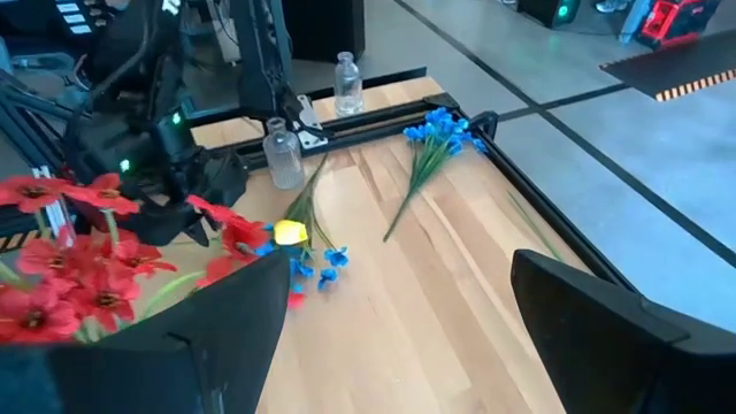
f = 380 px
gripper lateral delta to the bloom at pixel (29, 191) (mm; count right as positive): -197
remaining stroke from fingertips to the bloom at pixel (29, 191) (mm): 98
